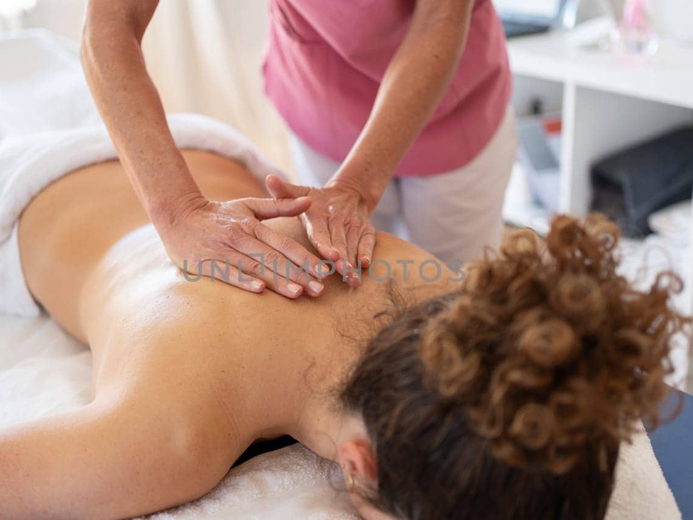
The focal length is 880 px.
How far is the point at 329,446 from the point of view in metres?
1.10

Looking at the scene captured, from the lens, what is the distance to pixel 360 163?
1337mm

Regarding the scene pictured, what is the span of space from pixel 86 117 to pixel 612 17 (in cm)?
160

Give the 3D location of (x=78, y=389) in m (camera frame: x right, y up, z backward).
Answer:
(-0.42, -0.20, -1.35)

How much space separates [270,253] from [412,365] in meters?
0.33

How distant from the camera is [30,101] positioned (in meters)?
2.04

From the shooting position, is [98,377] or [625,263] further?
[625,263]

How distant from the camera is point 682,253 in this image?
2.34m

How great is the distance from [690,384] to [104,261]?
1583mm

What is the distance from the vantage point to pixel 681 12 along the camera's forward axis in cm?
257

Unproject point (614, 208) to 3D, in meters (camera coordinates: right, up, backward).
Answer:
(0.76, 0.15, -2.51)

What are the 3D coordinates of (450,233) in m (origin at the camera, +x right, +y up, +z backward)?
(0.21, 0.05, -1.79)

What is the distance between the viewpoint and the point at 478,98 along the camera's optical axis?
68.2 inches

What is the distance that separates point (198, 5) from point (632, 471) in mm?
2611

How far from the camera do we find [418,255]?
4.24ft

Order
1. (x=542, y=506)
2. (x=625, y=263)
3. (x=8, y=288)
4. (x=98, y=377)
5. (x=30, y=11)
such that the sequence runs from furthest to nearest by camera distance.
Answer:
(x=30, y=11) > (x=625, y=263) > (x=8, y=288) > (x=98, y=377) > (x=542, y=506)

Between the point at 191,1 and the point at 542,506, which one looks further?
the point at 191,1

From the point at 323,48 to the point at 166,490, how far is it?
97 centimetres

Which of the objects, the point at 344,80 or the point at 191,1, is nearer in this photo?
the point at 344,80

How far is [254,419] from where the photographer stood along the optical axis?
1.10 meters

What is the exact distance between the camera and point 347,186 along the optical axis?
1308 millimetres

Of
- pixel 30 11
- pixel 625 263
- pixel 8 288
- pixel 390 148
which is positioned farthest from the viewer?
pixel 30 11

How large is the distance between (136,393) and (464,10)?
33.3 inches
